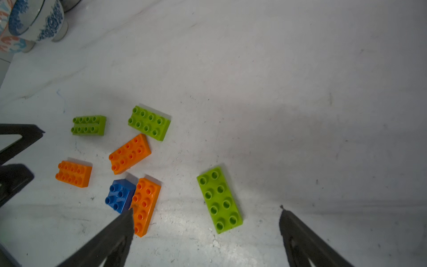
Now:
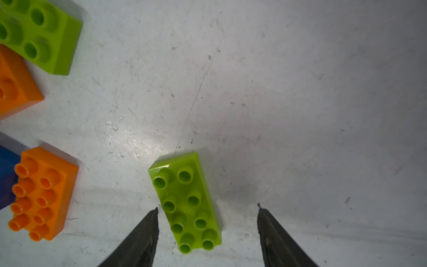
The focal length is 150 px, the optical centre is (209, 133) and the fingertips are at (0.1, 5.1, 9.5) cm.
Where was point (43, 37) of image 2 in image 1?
[158, 127]
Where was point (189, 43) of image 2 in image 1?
[211, 118]
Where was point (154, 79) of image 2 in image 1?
[197, 135]
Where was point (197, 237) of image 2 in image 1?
[227, 218]
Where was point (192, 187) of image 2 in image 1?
[218, 181]
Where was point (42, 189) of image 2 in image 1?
[145, 197]
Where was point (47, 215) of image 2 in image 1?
[143, 215]
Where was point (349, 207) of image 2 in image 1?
[321, 186]
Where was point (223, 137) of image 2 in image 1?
[232, 155]
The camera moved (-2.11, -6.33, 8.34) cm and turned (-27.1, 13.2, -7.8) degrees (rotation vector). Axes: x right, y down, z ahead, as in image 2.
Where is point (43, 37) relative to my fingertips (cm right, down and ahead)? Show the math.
In image 1: (158, 127)
Lens distortion: small
Corrected for the turn = (158, 127) rotated by (27.1, -13.2, 7.8) degrees = (109, 29)
Parallax in x = 109 − 43 = 66 px
Pixels from centre = 109 − 209 = -100 px
Depth = (focal length × move right − pixels from centre × move ahead) ÷ parallax = (150 × (-2.11) − (-100) × 8.34) ÷ 66 = (-316.5 − (-834)) ÷ 66 = 517.5 ÷ 66 = 7.8 cm
Right of the camera ≈ -8.6 cm
Down from the camera ≈ -4.7 cm
Offset = (right, down, depth) − fingertips = (-8.6, -4.7, 7.8) − (0.1, 5.1, 9.5) = (-8.7, -9.8, -1.7) cm
Between the fingers? no
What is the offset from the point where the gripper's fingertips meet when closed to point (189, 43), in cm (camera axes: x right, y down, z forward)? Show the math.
In image 1: (211, 118)
Lens distortion: small, but non-square pixels can throw off triangulation
Depth ≈ 8.2 cm
Right of the camera ≈ -1.1 cm
Down from the camera ≈ -4.6 cm
Offset = (right, down, depth) − fingertips = (-1.1, -4.6, 8.2) − (0.1, 5.1, 9.5) = (-1.2, -9.7, -1.3) cm
Between the fingers? no
